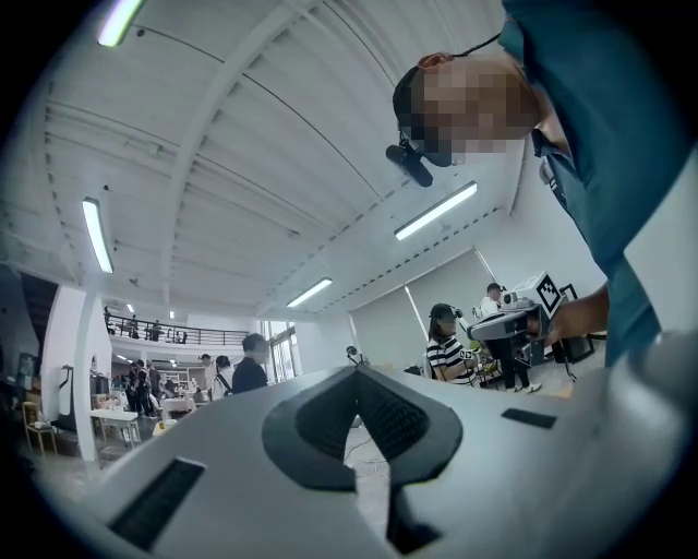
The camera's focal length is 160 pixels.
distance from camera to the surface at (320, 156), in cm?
120.4

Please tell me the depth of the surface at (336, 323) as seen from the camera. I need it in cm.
436.5

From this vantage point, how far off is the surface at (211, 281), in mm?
2158

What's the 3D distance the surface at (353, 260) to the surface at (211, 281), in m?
2.422

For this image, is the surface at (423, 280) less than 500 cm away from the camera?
Yes

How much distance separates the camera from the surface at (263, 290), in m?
2.883

